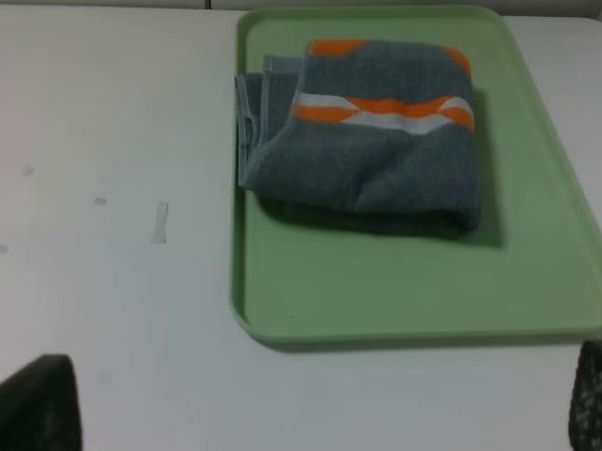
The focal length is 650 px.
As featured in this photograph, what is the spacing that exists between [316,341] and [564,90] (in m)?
0.35

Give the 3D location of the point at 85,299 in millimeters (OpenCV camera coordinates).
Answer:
(-144, 49, 437)

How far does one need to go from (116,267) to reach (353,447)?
202 mm

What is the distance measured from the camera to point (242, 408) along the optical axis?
0.39 meters

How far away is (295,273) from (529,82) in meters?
0.30

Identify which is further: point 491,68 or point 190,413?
point 491,68

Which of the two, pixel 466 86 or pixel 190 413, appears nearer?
pixel 190 413

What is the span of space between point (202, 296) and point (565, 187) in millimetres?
296

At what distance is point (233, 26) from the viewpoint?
0.65m

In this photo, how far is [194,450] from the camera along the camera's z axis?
0.37 m

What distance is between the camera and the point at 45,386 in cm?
11.5

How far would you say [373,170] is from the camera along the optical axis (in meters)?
0.47

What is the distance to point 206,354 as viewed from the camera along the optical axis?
41.3 centimetres

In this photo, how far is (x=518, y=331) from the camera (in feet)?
1.40

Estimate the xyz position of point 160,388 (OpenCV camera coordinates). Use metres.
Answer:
(-0.086, 0.100, 0.398)

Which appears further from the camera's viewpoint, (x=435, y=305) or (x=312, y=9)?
(x=312, y=9)

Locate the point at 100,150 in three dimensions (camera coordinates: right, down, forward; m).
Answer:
(-0.161, -0.061, 0.528)

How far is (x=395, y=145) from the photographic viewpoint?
1.572 ft

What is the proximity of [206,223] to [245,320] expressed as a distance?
3.54 inches

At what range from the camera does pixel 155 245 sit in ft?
1.53

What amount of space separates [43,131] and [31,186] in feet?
0.21
